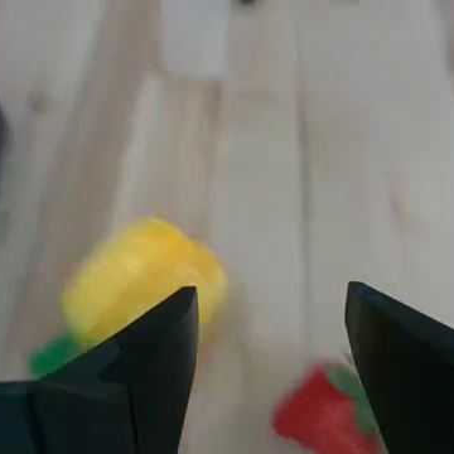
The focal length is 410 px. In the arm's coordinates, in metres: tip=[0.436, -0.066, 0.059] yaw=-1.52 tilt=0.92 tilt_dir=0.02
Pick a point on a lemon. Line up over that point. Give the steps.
Lemon: at (146, 280)
Spot straight below the gripper: (252, 361)
Offset right in the picture ≈ -0.036 m
Offset up in the picture ≈ 0.013 m
Picture right, in the arm's axes = (cos(yaw), sin(yaw)) = (cos(-1.52), sin(-1.52)) = (0.051, -0.999)
Picture up, in the arm's axes = (-sin(yaw), cos(yaw)) = (0.999, 0.051)
Move = offset right × picture right + offset up × picture up = -0.036 × (0.051, -0.999) + 0.013 × (0.999, 0.051) = (0.011, 0.037) m
New position = tip + move = (0.436, -0.066) + (0.011, 0.037) = (0.447, -0.029) m
Distance to move = √(0.011² + 0.037²) = 0.039 m
Lined up to begin with (within 0.02 m)? 0.039 ≥ 0.02, so no
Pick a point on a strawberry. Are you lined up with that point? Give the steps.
Strawberry: at (323, 406)
Spot straight below the gripper: (252, 361)
Offset right in the picture ≈ 0.020 m
Offset up in the picture ≈ -0.021 m
Picture right, in the arm's axes = (cos(yaw), sin(yaw)) = (cos(-1.52), sin(-1.52)) = (0.051, -0.999)
Picture up, in the arm's axes = (-sin(yaw), cos(yaw)) = (0.999, 0.051)
Move = offset right × picture right + offset up × picture up = 0.020 × (0.051, -0.999) + (-0.021) × (0.999, 0.051) = (-0.020, -0.021) m
New position = tip + move = (0.436, -0.066) + (-0.020, -0.021) = (0.416, -0.087) m
Distance to move = √((-0.020)² + (-0.021)²) = 0.029 m
Lined up (within 0.02 m)? 0.029 ≥ 0.02, so no
